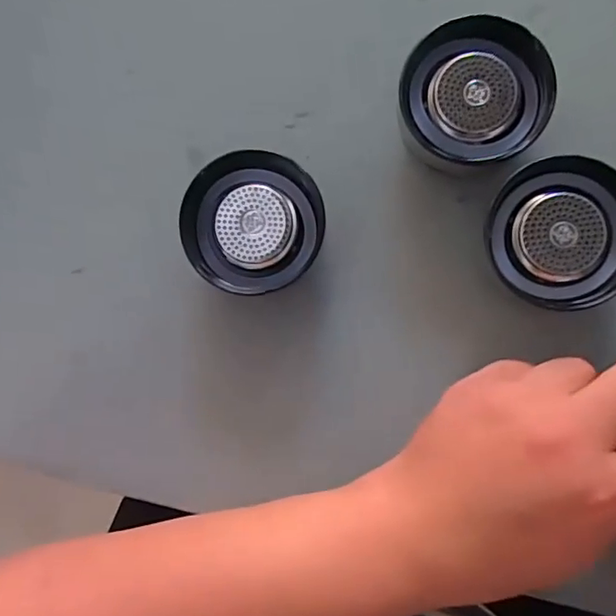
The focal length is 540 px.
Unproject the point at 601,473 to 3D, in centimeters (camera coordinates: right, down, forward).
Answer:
(10.6, 6.0, 19.6)

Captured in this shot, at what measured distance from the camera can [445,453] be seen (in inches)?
8.80

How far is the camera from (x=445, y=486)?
219 millimetres

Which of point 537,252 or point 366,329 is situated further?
point 366,329

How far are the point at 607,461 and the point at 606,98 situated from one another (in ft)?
0.600

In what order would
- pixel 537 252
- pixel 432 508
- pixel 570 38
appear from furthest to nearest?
1. pixel 570 38
2. pixel 537 252
3. pixel 432 508

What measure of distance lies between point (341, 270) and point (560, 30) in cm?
16.5

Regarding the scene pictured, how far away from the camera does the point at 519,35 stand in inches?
9.51

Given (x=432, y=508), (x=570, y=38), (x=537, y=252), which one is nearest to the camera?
(x=432, y=508)

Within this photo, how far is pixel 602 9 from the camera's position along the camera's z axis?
0.272 meters

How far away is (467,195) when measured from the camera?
0.272 metres

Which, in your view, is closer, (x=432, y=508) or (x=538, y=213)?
(x=432, y=508)

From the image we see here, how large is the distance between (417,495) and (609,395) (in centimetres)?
8.5

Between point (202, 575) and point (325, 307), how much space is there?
13.8cm

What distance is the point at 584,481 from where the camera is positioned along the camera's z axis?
19.6 cm

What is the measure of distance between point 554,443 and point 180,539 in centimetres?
16.5

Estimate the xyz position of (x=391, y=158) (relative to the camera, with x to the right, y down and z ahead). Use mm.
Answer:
(42, -76, 274)

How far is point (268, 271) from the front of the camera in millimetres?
262

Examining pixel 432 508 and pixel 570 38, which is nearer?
pixel 432 508

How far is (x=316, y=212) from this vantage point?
259mm

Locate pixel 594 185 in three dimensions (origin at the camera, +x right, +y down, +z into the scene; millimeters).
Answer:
(128, -54, 241)

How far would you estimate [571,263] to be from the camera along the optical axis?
0.787ft
